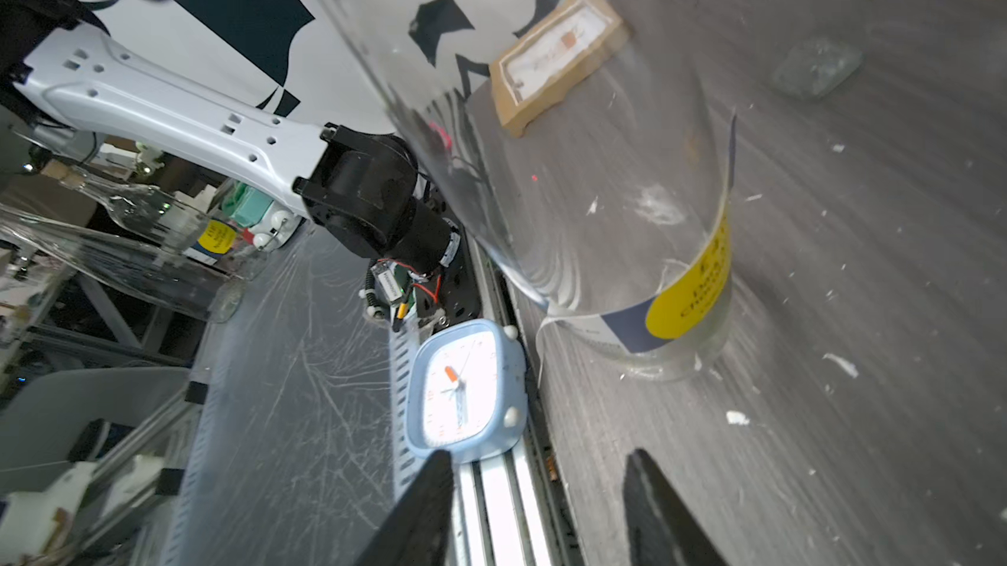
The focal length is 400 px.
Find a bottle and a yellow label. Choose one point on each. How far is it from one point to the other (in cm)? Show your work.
Bottle: pixel (155, 275), depth ≈ 63.1 cm
Yellow label: pixel (218, 236), depth ≈ 64.1 cm
Gap across the image ≈ 11.0 cm
Depth gap = 64.1 − 63.1 = 1.0 cm
Straight-line distance = √(gap across the image² + depth gap²) = √(11.0² + 1.0²) = 11.0 cm
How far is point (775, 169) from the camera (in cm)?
27.5
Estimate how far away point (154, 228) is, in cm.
60.2
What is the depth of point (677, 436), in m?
0.234
